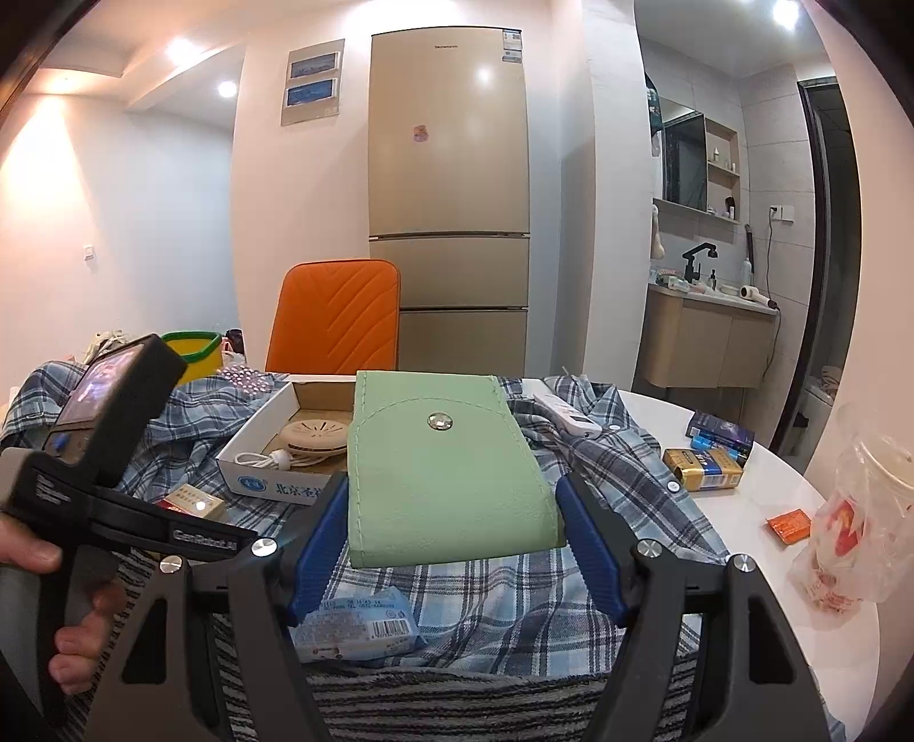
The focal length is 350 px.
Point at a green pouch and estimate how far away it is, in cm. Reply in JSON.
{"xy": [464, 490], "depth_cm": 11.6}
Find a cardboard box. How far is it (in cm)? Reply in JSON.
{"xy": [309, 398], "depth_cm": 43.5}
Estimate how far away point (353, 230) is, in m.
1.506
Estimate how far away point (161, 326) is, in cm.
212.0
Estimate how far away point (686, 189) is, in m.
1.302
